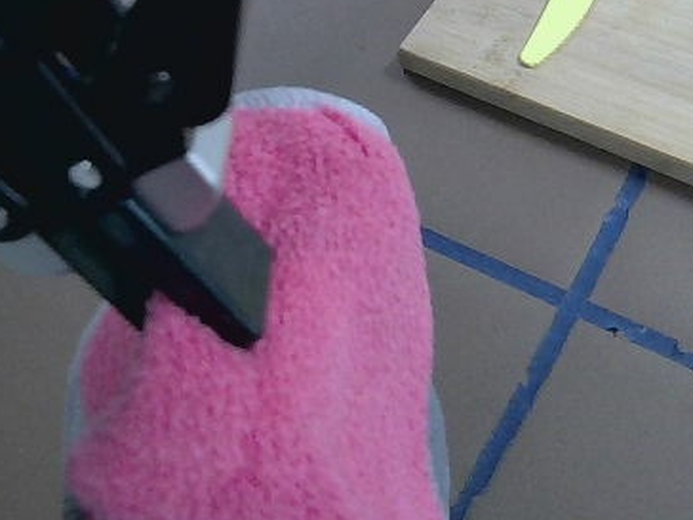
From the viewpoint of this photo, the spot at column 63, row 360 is 44.8 centimetres away.
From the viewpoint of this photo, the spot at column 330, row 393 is 16.2 centimetres away.
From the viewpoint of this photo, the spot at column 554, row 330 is 42.2 centimetres away.
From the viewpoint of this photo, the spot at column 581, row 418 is 40.2 centimetres away.
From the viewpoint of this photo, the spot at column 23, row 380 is 44.6 centimetres away.
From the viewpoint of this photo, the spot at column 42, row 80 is 11.3 centimetres away.
